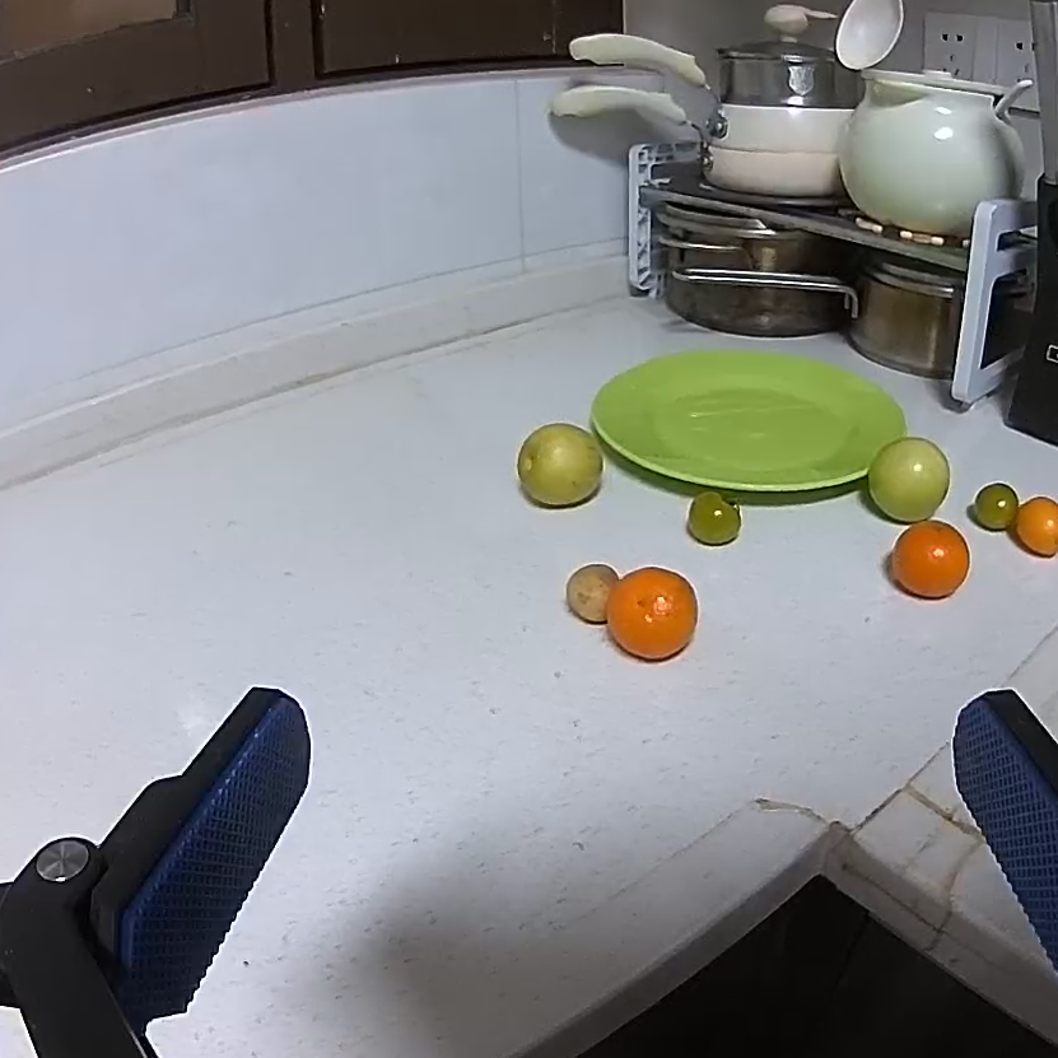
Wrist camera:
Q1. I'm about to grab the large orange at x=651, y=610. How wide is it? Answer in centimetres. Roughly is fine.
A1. 4 centimetres wide.

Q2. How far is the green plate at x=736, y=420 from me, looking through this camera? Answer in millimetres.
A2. It's roughly 559 millimetres from the lens.

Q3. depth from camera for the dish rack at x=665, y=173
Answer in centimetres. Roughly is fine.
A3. Estimated at 77 centimetres.

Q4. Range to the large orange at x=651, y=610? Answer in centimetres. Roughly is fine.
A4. Roughly 34 centimetres.

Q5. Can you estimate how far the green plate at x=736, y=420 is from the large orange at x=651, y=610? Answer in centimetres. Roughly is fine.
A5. They're about 25 centimetres apart.

